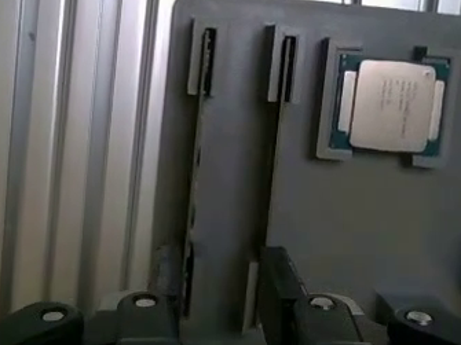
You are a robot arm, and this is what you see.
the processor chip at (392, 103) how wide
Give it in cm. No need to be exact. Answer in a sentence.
For the processor chip at (392, 103), the width is 4 cm.
